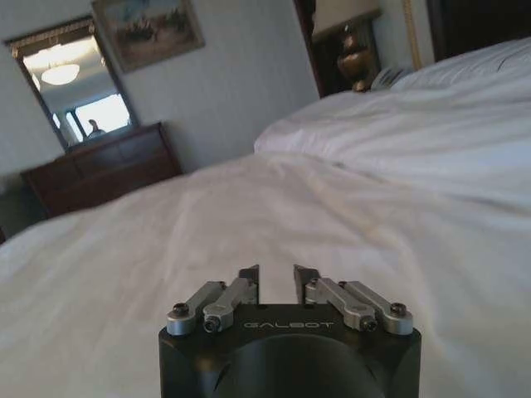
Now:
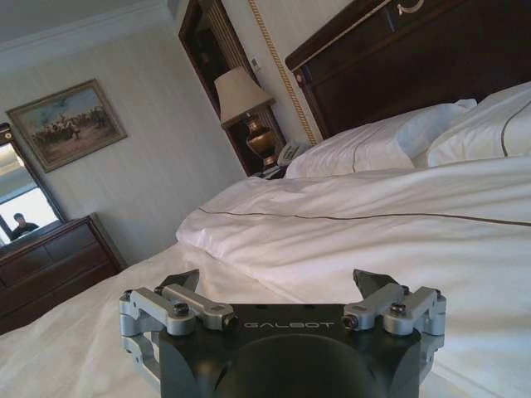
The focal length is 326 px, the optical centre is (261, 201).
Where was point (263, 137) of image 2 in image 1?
[358, 56]
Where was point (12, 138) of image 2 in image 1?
[95, 31]
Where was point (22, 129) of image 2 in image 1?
[105, 24]
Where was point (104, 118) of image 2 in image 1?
[184, 21]
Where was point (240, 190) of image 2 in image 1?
[336, 101]
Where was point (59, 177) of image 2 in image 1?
[135, 80]
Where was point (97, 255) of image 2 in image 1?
[164, 163]
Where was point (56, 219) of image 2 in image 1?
[128, 122]
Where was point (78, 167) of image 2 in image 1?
[154, 71]
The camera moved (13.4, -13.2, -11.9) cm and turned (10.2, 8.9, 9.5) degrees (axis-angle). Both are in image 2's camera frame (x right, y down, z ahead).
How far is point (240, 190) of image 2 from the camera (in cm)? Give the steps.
Match in image 1: (336, 101)
Lens distortion: small
Corrected for the turn = (336, 101) rotated by (-10.2, -8.9, -9.5) degrees = (271, 157)
Shift in y = 157 - 190 = -33 px
Pixels from centre = 157 - 201 = -44 px
Depth = (focal length * move down - pixels from centre * move ahead) / shift = (326 * (-13.2) - (-44) * (-11.9)) / (-33) = (-4303.2 - 523.6) / (-33) = -4826.8 / (-33) = 146.3 cm
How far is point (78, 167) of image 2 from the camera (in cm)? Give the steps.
Match in image 1: (154, 71)
Lens distortion: small
Corrected for the turn = (154, 71) rotated by (-10.2, -8.9, -9.5) degrees = (85, 151)
Shift in y = 151 - 167 = -16 px
Pixels from centre = 151 - 201 = -50 px
Depth = (focal length * move down - pixels from centre * move ahead) / shift = (326 * (-13.2) - (-50) * (-11.9)) / (-16) = (-4303.2 - 595) / (-16) = -4898.2 / (-16) = 306.1 cm
